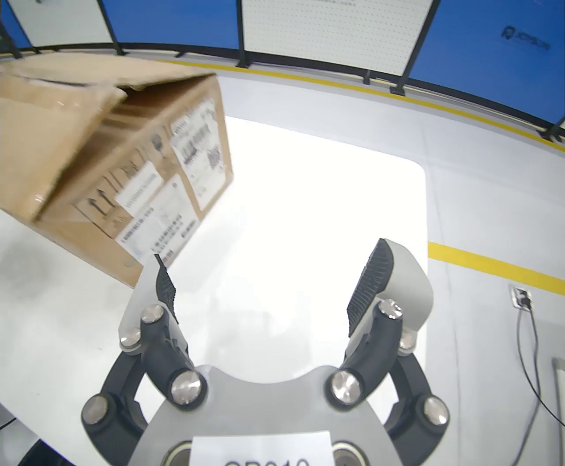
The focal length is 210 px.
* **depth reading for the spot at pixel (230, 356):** 0.236 m
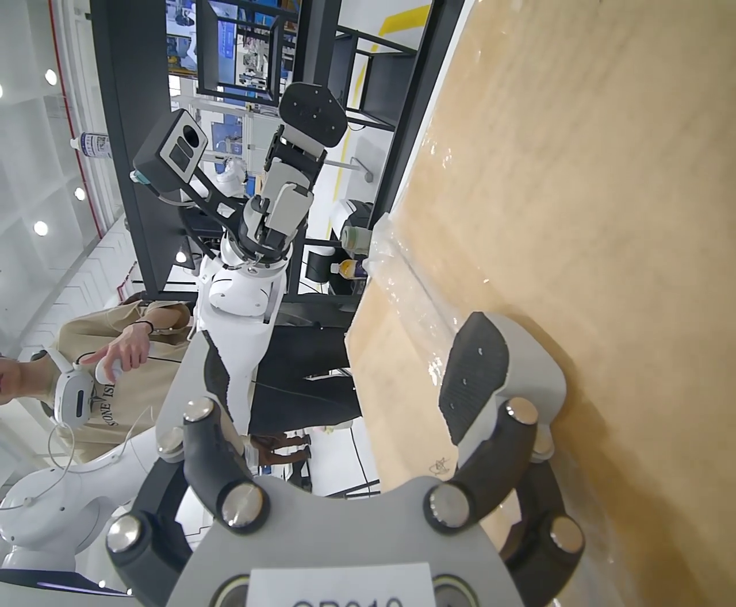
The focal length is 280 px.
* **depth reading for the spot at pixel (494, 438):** 0.066 m
